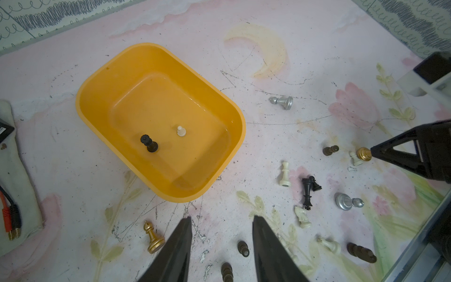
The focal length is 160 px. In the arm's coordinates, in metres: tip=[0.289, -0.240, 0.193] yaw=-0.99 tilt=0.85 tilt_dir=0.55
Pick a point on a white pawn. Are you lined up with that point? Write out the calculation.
White pawn: pixel (181, 131)
Spot straight below the gripper: (218, 212)
Error right in the picture ≈ -0.068 m
Error up in the picture ≈ 0.125 m
Picture right, in the arm's axes = (cos(yaw), sin(yaw)) = (cos(-0.99), sin(-0.99)) = (0.549, -0.836)
Picture up, in the arm's axes = (-sin(yaw), cos(yaw)) = (0.836, 0.549)
Move = error right × picture right + error up × picture up = -0.068 × (0.549, -0.836) + 0.125 × (0.836, 0.549) = (0.067, 0.125) m
Target = tip + move = (0.289, -0.240) + (0.067, 0.125) = (0.356, -0.115) m
Length of the move = √(0.067² + 0.125²) = 0.142 m
Lined up (within 0.02 m)? 0.142 ≥ 0.02, so no
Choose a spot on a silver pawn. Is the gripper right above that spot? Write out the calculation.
Silver pawn: pixel (282, 101)
Spot straight below the gripper: (218, 212)
Error right in the picture ≈ 0.127 m
Error up in the picture ≈ 0.190 m
Picture right, in the arm's axes = (cos(yaw), sin(yaw)) = (cos(-0.99), sin(-0.99)) = (0.549, -0.836)
Picture up, in the arm's axes = (-sin(yaw), cos(yaw)) = (0.836, 0.549)
Move = error right × picture right + error up × picture up = 0.127 × (0.549, -0.836) + 0.190 × (0.836, 0.549) = (0.229, -0.002) m
Target = tip + move = (0.289, -0.240) + (0.229, -0.002) = (0.518, -0.242) m
Length of the move = √(0.229² + (-0.002)²) = 0.229 m
Lined up (within 0.02 m)? 0.229 ≥ 0.02, so no
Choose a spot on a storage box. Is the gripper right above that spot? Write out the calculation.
Storage box: pixel (136, 80)
Spot straight below the gripper: (218, 212)
Error right in the picture ≈ -0.160 m
Error up in the picture ≈ 0.220 m
Picture right, in the arm's axes = (cos(yaw), sin(yaw)) = (cos(-0.99), sin(-0.99)) = (0.549, -0.836)
Picture up, in the arm's axes = (-sin(yaw), cos(yaw)) = (0.836, 0.549)
Move = error right × picture right + error up × picture up = -0.160 × (0.549, -0.836) + 0.220 × (0.836, 0.549) = (0.096, 0.255) m
Target = tip + move = (0.289, -0.240) + (0.096, 0.255) = (0.385, 0.015) m
Length of the move = √(0.096² + 0.255²) = 0.272 m
Lined up (within 0.02 m)? 0.272 ≥ 0.02, so no
